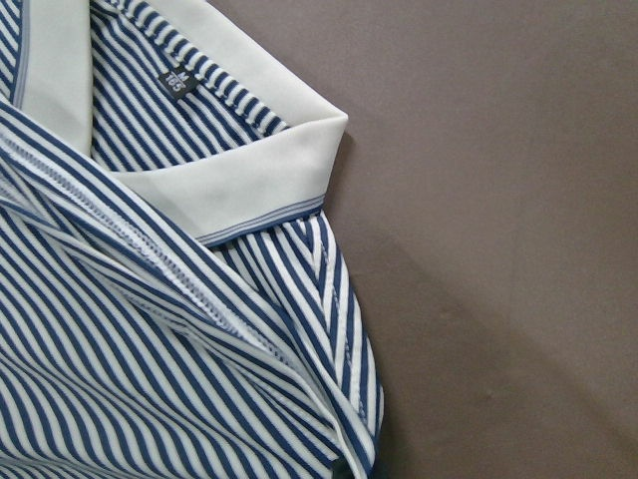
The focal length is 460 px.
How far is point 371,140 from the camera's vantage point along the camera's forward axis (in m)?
0.20

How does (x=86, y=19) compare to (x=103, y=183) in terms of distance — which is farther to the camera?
(x=86, y=19)

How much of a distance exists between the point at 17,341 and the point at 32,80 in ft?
0.41

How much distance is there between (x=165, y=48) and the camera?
0.22m

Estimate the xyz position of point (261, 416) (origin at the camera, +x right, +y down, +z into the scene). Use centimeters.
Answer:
(-2.3, 7.0, 18.0)

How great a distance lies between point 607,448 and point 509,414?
37 mm

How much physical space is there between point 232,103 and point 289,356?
117 millimetres

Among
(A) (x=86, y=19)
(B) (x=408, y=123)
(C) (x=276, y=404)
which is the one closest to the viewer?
(C) (x=276, y=404)

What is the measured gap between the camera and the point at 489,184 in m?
0.19

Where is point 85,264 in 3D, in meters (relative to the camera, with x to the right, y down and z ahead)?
(-0.103, 0.012, 0.201)

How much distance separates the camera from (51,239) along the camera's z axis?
0.671 feet

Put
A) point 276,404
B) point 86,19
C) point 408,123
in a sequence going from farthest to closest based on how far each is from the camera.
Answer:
point 86,19, point 408,123, point 276,404

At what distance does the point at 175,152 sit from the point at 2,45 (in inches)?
4.54

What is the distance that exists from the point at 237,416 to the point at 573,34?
0.21 meters

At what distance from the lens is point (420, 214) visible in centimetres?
19.7

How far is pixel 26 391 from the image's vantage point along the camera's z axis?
20.4cm

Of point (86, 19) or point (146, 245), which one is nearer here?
point (146, 245)

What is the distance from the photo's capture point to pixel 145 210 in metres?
0.19

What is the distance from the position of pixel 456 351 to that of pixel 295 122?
0.393 ft

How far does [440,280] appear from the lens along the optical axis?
0.19 m

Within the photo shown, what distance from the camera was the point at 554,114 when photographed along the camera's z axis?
0.635 ft

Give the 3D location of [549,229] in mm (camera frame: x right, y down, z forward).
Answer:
(94, -4, 188)

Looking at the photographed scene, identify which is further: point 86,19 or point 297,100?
point 86,19
